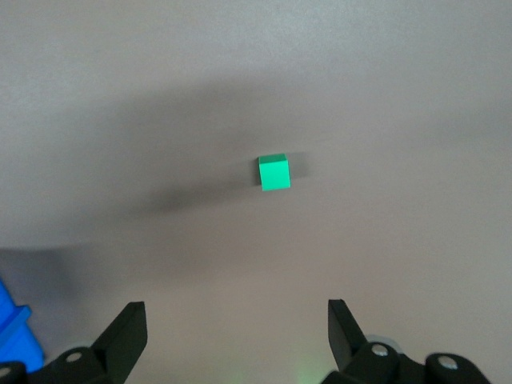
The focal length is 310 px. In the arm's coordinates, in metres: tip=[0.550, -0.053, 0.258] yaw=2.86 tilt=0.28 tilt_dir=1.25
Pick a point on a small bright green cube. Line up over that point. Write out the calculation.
Small bright green cube: at (274, 170)
Spot straight below the gripper: (249, 161)
Error right in the image ≈ 0.031 m
Error up in the image ≈ -0.003 m
Image right, in the arm's axes = (cos(yaw), sin(yaw)) = (cos(2.86), sin(2.86)) = (-0.961, 0.278)
Image up, in the arm's axes = (-sin(yaw), cos(yaw)) = (-0.278, -0.961)
Move = error right · image right + error up · image up = 0.031 · (-0.961, 0.278) + (-0.003) · (-0.278, -0.961) = (-0.029, 0.012) m
Target = tip + move = (0.550, -0.053) + (-0.029, 0.012) = (0.521, -0.041) m
Distance to move = √((-0.029)² + 0.012²) = 0.031 m
Lined up before moving (within 0.02 m)? 0.031 ≥ 0.02, so no
